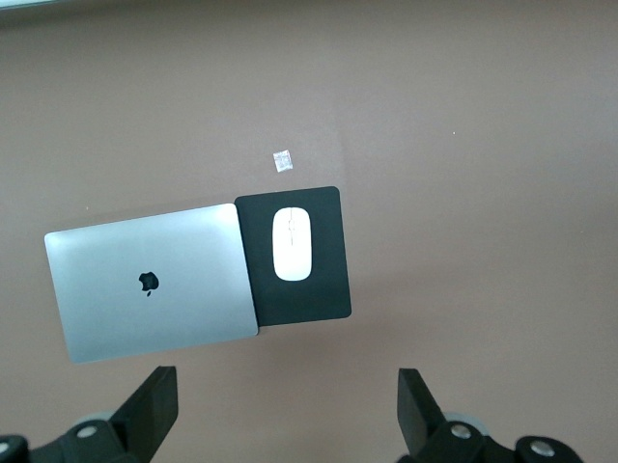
Q1. Quick one: depth of the spot at (104, 53)? A rough figure will do.
A1. 56 cm

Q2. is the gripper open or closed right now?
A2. it's open

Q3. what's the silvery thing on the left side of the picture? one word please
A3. laptop

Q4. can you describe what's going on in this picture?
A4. a few computer things are laid out on a plain beige-brown surface, seen from above, with a small whitish tag or sticker near them. two black gripper fingers poke in from the bottom edge, and neither is holding anything.

